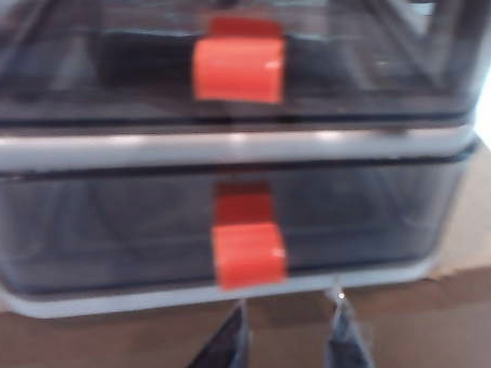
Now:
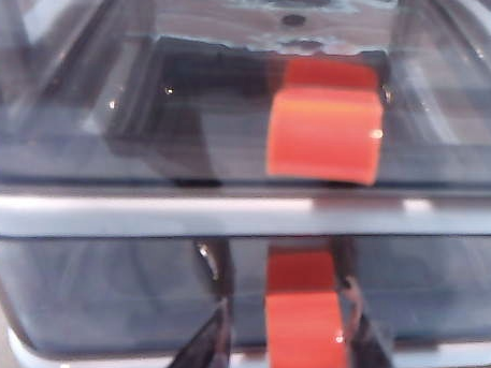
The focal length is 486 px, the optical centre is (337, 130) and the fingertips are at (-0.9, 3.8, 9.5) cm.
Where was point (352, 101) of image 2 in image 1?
[259, 42]
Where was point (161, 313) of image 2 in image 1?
[128, 252]
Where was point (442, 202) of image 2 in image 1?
[346, 131]
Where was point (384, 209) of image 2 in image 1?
[298, 138]
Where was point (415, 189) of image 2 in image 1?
[323, 122]
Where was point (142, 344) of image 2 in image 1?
[115, 280]
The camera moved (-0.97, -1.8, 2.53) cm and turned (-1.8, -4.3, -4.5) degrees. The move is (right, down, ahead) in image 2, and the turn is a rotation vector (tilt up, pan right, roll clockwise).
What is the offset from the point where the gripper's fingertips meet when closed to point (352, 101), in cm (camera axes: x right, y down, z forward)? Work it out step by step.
Same point in image 1: (259, 42)
Lens distortion: small
Without the rotation = (259, 42) rotated by (1.8, 4.3, 4.5) degrees = (303, 23)
Disparity in y = 23 − 101 = -78 px
Pixels from centre = 23 − 130 = -107 px
Depth = (focal length × move down − pixels from centre × move ahead) / disparity = (486 × (-1.8) − (-107) × 2.53) / (-78) = (-874.8 − (-270.71)) / (-78) = -604.09 / (-78) = 7.7 cm
Right of the camera = (x − centre x) × depth / focal length = (352 − 337) × 7.7 / 486 = 0.2 cm
Down from the camera = (y − centre y) × depth / focal length = (101 − 130) × 7.7 / 486 = -0.5 cm
From the fingertips = (right, down, depth) − fingertips = (0.2, -0.5, 7.7) − (-0.9, 3.8, 9.5) = (1.1, -4.3, -1.8) cm
Between the fingers? no
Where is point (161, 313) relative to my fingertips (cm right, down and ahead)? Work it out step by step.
Same point in image 1: (128, 252)
Lens distortion: small
Without the rotation = (128, 252) rotated by (1.8, 4.3, 4.5) degrees = (163, 218)
Disparity in y = 218 − 313 = -95 px
Pixels from centre = 218 − 130 = 88 px
Depth = (focal length × move down − pixels from centre × move ahead) / disparity = (486 × (-1.8) − 88 × 2.53) / (-95) = (-874.8 − 222.64) / (-95) = -1097.44 / (-95) = 11.6 cm
Right of the camera = (x − centre x) × depth / focal length = (161 − 337) × 11.6 / 486 = -4.2 cm
Down from the camera = (y − centre y) × depth / focal length = (313 − 130) × 11.6 / 486 = 4.4 cm
From the fingertips = (right, down, depth) − fingertips = (-4.2, 4.4, 11.6) − (-0.9, 3.8, 9.5) = (-3.3, 0.6, 2.1) cm
Between the fingers? no
